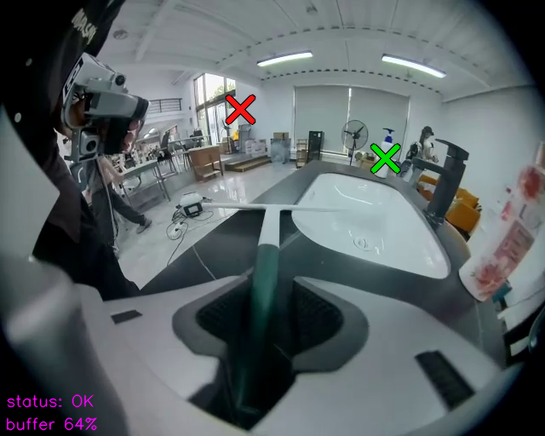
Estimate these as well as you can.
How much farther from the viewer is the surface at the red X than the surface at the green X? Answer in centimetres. Roughly 361 cm farther from the camera.
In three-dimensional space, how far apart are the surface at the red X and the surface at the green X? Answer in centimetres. About 555 cm.
